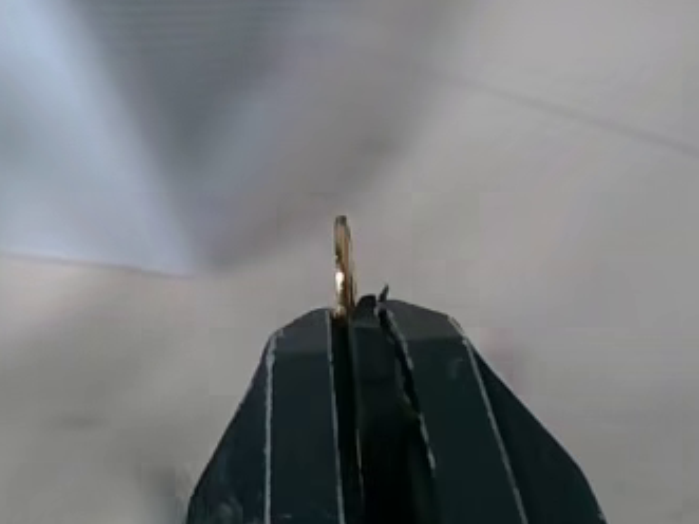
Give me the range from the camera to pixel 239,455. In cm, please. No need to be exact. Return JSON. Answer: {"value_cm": 7}
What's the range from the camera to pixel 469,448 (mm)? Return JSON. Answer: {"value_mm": 67}
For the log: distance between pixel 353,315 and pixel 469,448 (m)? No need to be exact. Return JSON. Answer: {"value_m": 0.02}
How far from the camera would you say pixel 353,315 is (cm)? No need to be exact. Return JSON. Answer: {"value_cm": 9}
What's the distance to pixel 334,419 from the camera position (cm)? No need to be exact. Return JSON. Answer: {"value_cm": 7}
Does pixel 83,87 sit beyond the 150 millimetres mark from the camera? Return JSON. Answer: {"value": true}
